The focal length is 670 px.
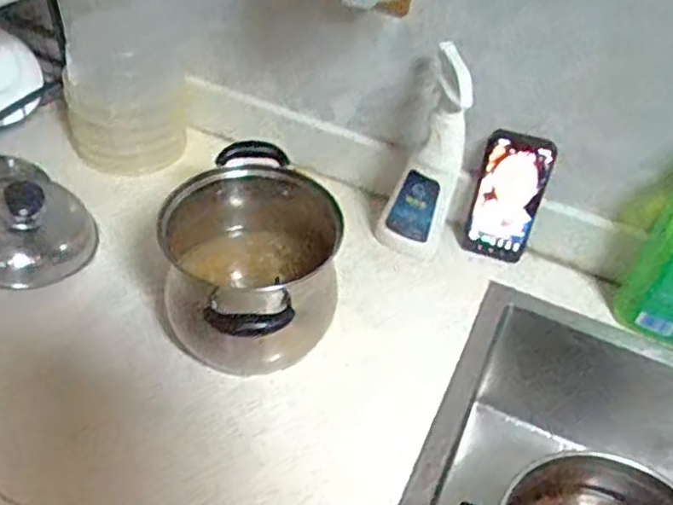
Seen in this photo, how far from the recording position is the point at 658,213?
2.689 feet

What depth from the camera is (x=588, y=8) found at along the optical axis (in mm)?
803

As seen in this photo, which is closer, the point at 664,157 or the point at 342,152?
the point at 664,157

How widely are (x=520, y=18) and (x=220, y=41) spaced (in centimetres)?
38.6

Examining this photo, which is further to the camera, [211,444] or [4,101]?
[4,101]

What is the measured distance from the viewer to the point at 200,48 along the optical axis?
2.979 ft

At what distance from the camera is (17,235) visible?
0.805 m

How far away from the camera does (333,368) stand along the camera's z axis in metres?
0.755

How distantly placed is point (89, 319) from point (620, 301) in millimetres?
665

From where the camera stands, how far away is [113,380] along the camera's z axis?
27.80 inches

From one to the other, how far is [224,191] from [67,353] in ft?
0.797

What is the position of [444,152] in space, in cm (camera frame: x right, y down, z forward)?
(12.7, -11.7, 78.6)

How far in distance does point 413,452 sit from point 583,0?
0.553 m

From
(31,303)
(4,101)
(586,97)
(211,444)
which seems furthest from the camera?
(4,101)

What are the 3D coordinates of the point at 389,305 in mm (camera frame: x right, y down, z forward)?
(65, 66, 827)

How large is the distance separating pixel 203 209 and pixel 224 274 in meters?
0.083

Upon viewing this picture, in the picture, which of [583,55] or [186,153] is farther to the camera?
[186,153]

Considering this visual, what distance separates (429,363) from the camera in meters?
0.760

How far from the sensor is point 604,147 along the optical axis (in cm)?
84.8

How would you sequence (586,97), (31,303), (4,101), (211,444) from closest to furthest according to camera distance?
(211,444), (31,303), (586,97), (4,101)

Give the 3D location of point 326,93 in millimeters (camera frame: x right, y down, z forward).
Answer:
(-14, -217, 918)

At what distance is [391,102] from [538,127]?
19.9 centimetres

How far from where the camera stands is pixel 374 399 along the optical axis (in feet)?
2.377
